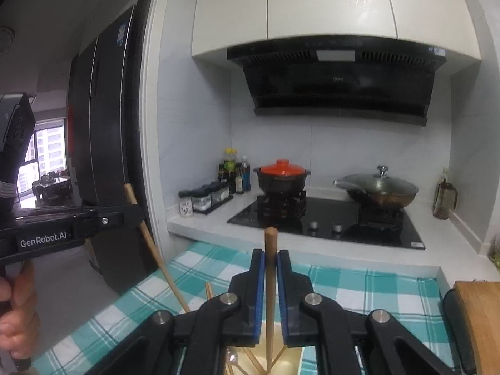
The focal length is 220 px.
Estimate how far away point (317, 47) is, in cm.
65.7
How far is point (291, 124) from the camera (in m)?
1.128
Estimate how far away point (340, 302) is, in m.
0.492
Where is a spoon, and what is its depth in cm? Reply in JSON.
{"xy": [232, 355], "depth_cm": 33.9}
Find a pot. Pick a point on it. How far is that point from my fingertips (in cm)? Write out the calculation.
Where the fingertips would meet: at (271, 257), depth: about 12.9 cm
Pot: at (282, 179), depth: about 86.7 cm
Ahead = object depth - fingertip depth = 86.7 - 12.9 = 73.8 cm
Right of the fingertips: about 5.0 cm
Down from the fingertips: about -10.5 cm
Straight-line distance = sqrt(ahead^2 + right^2 + down^2) = sqrt(73.8^2 + 5.0^2 + (-10.5)^2) = 74.7 cm
